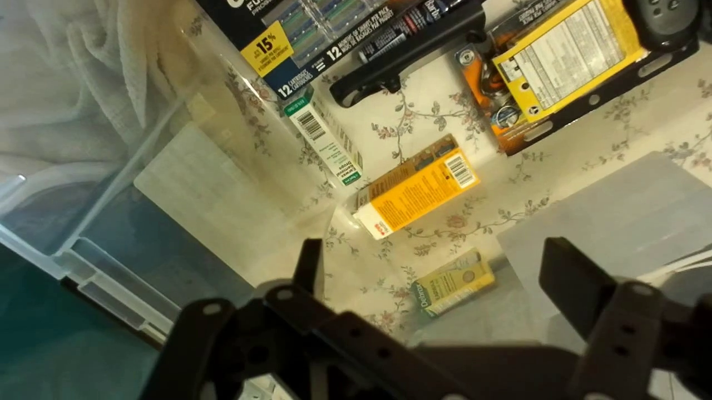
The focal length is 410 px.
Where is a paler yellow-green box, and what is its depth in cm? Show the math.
Pixel: (453, 281)
Edge pixels: (416, 304), (487, 262)
Size in the image = √((487 - 416)² + (304 - 262)²) = 82 px
Real size ≈ 10.9 cm
Distance from the camera = focal length · real size / size in the image = 410 · 10.9 / 82 = 54.5 cm
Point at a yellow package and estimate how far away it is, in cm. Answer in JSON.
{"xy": [573, 56], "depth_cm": 38.8}
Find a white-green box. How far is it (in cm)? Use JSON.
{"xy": [325, 141], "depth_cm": 41.3}
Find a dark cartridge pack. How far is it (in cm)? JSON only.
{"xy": [300, 39], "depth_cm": 38.9}
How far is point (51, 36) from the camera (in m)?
0.371
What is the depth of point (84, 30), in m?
0.356
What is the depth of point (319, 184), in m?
0.483
